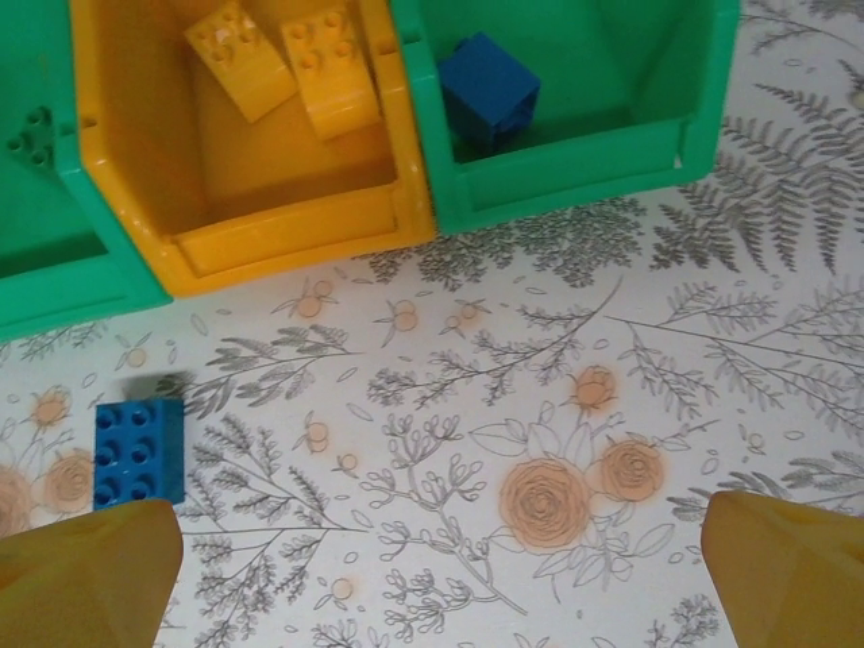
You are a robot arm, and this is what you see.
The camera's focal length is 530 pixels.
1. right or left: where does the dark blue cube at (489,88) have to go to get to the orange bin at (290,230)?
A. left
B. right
A
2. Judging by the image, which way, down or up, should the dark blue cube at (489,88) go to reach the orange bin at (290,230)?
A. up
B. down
B
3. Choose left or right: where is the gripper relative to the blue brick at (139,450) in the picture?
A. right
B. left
A
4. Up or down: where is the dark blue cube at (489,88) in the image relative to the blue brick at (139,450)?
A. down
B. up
B
